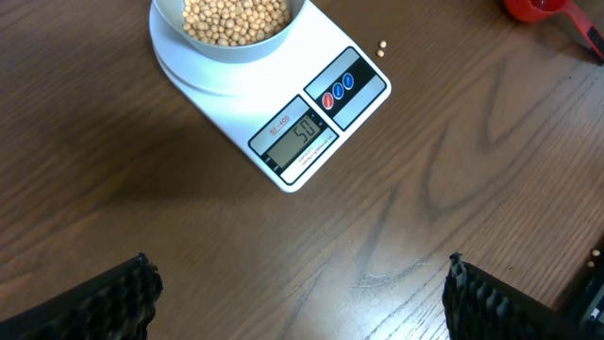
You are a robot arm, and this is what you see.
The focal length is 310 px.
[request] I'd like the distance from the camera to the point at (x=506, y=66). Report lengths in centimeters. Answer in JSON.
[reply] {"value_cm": 33.9}
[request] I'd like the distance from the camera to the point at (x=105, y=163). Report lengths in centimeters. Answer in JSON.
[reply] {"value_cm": 27.7}
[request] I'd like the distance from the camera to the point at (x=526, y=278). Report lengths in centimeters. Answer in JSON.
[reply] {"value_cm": 30.1}
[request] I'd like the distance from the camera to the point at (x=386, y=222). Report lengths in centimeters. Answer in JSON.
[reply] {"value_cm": 29.5}
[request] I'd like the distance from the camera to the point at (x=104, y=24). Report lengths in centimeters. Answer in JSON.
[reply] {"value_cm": 29.9}
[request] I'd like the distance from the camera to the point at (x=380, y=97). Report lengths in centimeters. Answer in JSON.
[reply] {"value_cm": 30.1}
